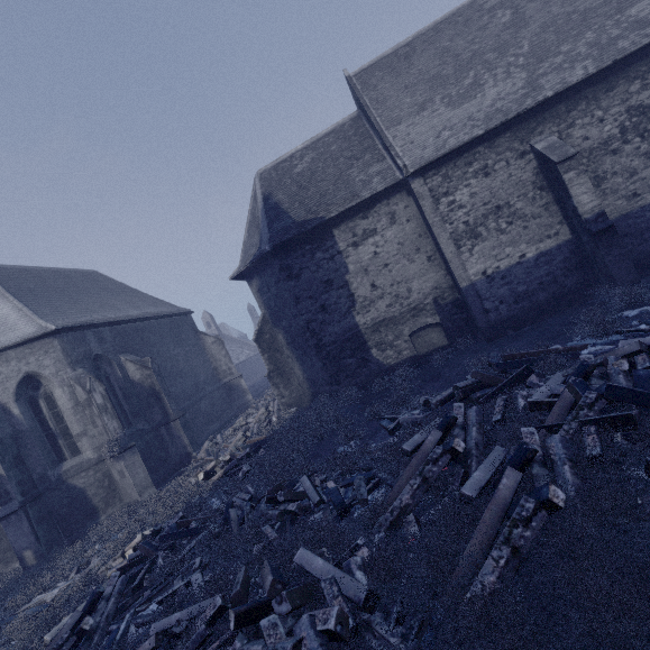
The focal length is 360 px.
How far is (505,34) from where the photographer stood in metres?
14.1

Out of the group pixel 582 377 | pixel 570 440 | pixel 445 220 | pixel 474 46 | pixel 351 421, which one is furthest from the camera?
pixel 474 46

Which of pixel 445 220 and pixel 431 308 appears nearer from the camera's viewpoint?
pixel 445 220

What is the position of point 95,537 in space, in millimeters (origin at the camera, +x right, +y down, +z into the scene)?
(-7452, 6865, 11693)

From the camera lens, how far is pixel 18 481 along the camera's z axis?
11943mm

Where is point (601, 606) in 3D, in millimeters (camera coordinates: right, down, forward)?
(2367, 2415, 3210)

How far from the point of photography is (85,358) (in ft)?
48.6

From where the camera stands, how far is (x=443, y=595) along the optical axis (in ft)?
12.9

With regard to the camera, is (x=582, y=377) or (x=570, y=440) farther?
(x=582, y=377)

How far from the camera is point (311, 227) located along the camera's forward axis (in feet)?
46.8

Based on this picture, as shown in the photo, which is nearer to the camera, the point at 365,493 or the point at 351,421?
the point at 365,493

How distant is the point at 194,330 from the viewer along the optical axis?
23.3 meters

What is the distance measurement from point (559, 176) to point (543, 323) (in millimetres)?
4897

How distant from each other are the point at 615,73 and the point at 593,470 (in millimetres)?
13969

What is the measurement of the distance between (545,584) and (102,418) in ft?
46.9

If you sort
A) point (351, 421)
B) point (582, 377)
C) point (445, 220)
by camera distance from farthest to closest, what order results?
1. point (445, 220)
2. point (351, 421)
3. point (582, 377)

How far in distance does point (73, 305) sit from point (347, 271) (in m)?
12.9

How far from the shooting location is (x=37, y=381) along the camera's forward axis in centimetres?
1360

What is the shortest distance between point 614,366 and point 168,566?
9381mm

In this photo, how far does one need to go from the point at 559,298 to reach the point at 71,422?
61.5 feet

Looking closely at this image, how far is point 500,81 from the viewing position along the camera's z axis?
1331 centimetres

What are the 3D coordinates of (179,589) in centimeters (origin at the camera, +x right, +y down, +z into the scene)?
(-256, 462, 635)

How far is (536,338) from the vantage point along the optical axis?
1161 centimetres
